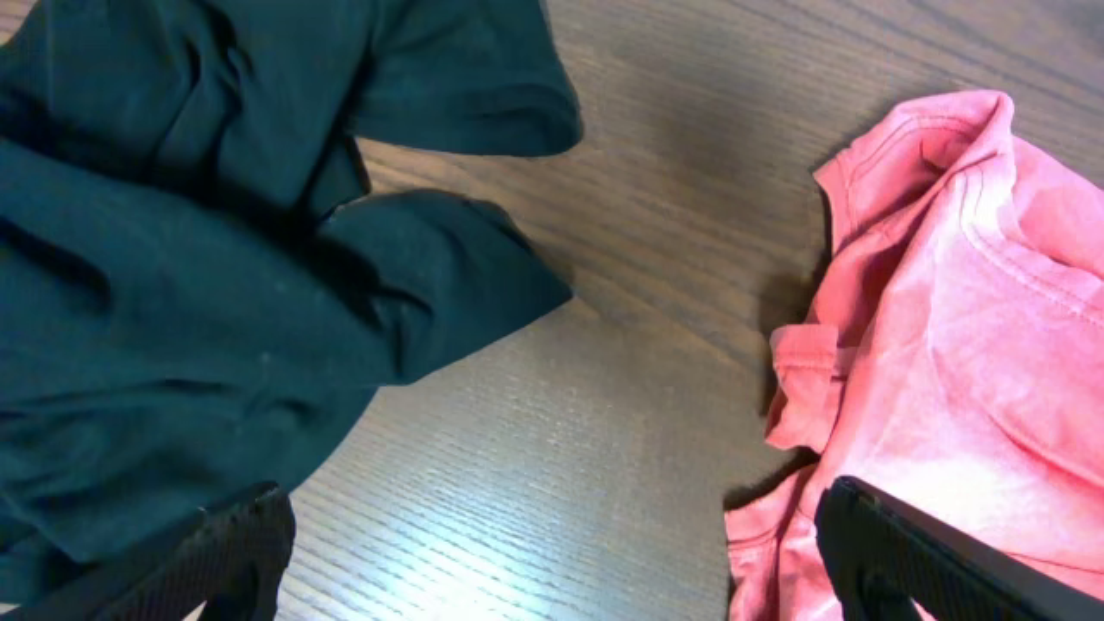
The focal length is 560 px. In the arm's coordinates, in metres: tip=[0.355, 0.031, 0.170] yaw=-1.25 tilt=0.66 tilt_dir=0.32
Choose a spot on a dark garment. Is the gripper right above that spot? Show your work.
Dark garment: at (219, 307)
Where the gripper would land: (551, 454)
Offset right in the picture ≈ -0.145 m
Offset up in the picture ≈ 0.062 m
Picture right, in the arm's axes = (cos(yaw), sin(yaw)) = (cos(-1.25), sin(-1.25)) = (0.315, -0.949)
Picture up, in the arm's axes = (-sin(yaw), cos(yaw)) = (0.949, 0.315)
Move = offset right · picture right + offset up · picture up = -0.145 · (0.315, -0.949) + 0.062 · (0.949, 0.315) = (0.013, 0.157) m
Target = tip + move = (0.355, 0.031) + (0.013, 0.157) = (0.368, 0.188) m
Length of the move = √(0.013² + 0.157²) = 0.158 m
Lined up (within 0.02 m)? 0.158 ≥ 0.02, so no
